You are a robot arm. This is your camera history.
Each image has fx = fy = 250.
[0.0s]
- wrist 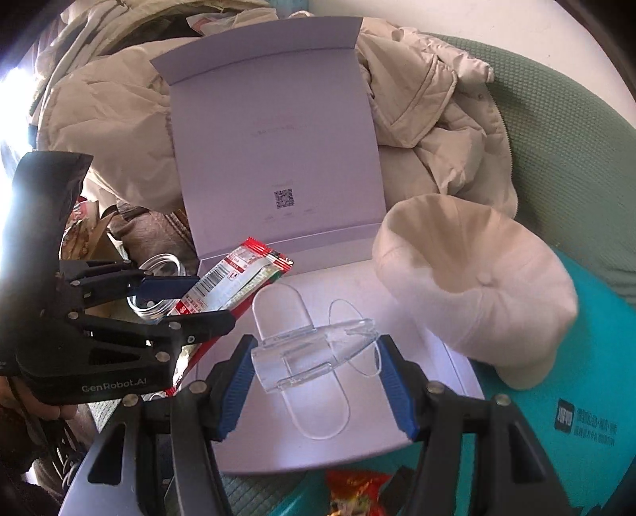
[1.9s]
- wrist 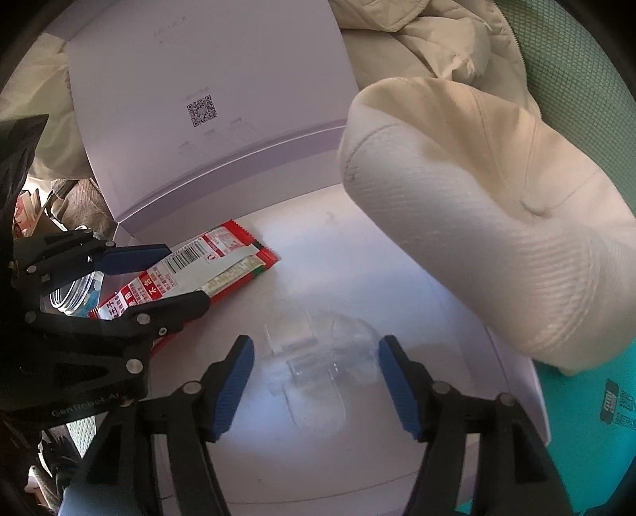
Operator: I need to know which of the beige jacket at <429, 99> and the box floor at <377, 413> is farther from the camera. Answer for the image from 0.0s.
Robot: The beige jacket lies farther out.
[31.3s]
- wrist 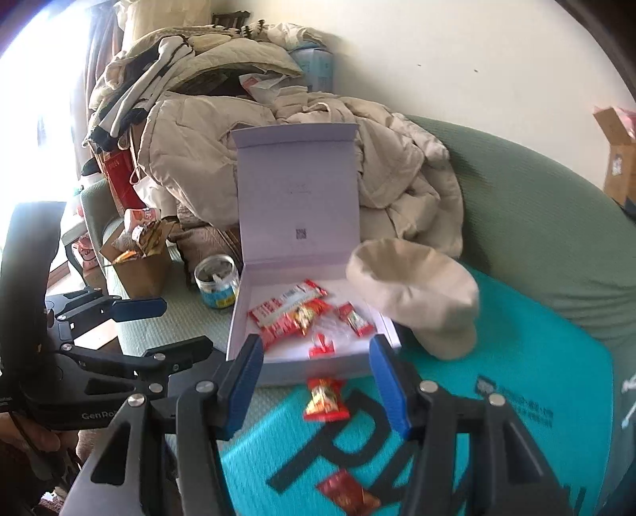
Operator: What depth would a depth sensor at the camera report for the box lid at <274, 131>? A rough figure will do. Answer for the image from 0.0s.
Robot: Somewhere near 22 cm.
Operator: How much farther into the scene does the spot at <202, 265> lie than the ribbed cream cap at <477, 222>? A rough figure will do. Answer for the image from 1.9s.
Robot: It's 10 cm deeper.
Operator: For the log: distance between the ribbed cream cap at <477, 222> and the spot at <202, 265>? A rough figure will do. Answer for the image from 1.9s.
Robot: That's roughly 15 cm.
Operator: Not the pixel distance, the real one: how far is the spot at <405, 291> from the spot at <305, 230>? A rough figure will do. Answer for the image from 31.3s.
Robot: Estimated: 22 cm.
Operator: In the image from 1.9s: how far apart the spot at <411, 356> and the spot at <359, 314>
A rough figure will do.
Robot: ~4 cm
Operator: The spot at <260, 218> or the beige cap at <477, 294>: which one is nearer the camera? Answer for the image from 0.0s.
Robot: The beige cap at <477, 294> is the nearer one.
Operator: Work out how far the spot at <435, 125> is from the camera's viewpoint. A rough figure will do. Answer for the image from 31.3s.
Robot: 45 cm from the camera.
